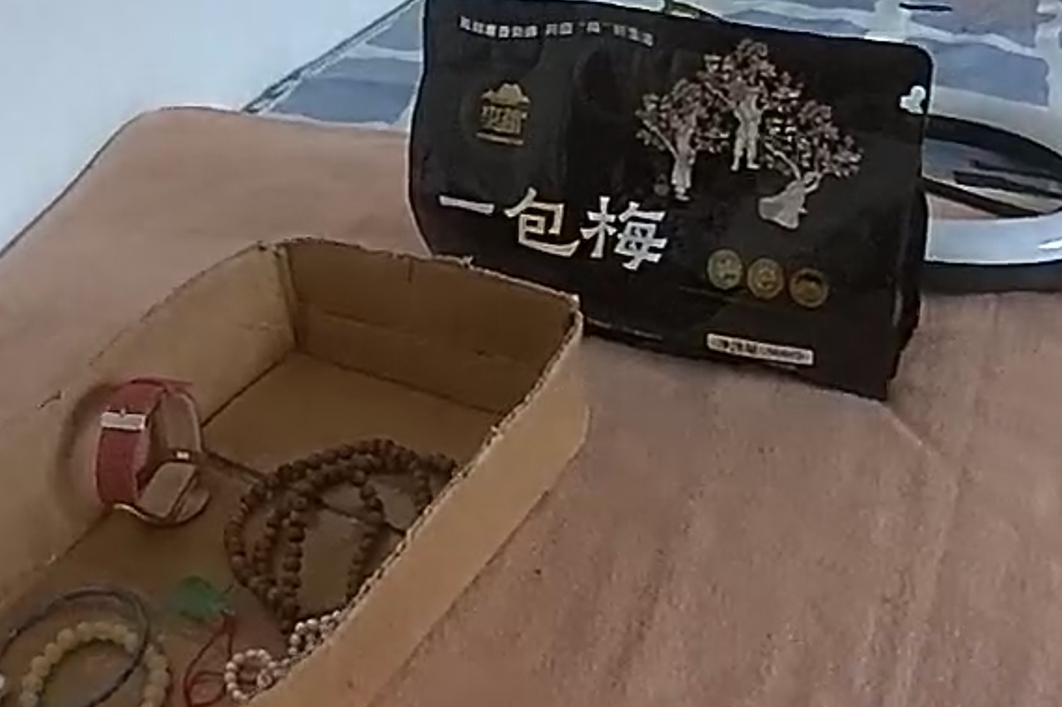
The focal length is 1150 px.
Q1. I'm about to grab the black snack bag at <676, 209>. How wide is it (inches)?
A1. 5.9 inches

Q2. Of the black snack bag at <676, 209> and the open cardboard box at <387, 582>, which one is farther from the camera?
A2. The black snack bag

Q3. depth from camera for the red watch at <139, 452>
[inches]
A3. 15.9 inches

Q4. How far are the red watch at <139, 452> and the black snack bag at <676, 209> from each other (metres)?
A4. 0.245 metres

